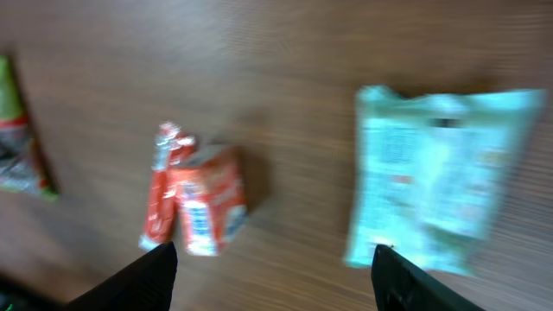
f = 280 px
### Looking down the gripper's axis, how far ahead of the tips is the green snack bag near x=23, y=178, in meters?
about 0.200 meters

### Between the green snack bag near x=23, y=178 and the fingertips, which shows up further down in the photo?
the fingertips

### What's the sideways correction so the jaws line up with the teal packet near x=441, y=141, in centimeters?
8.9 centimeters right

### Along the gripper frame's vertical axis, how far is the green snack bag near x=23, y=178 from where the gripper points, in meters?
0.083 meters down

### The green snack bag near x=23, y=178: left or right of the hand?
left

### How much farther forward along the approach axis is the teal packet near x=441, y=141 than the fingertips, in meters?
about 0.067 meters

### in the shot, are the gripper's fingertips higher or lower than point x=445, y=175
lower

